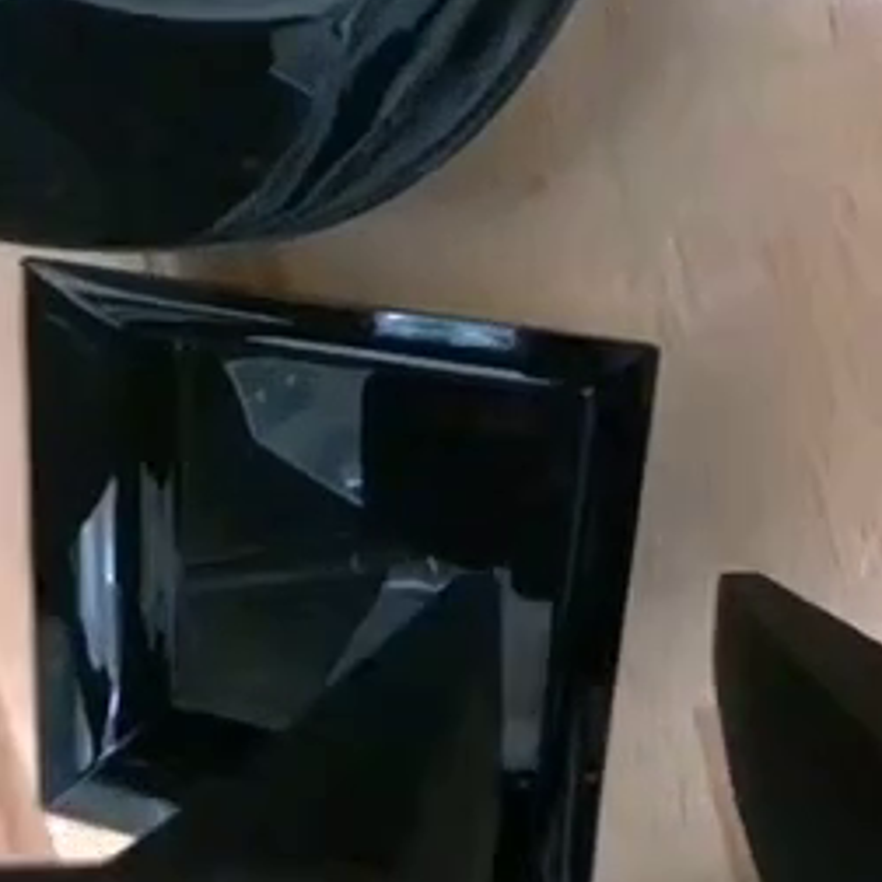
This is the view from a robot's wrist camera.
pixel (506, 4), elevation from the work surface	2.2 cm
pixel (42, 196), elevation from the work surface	2.3 cm
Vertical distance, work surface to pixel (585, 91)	0.0 cm
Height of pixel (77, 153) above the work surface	2.3 cm
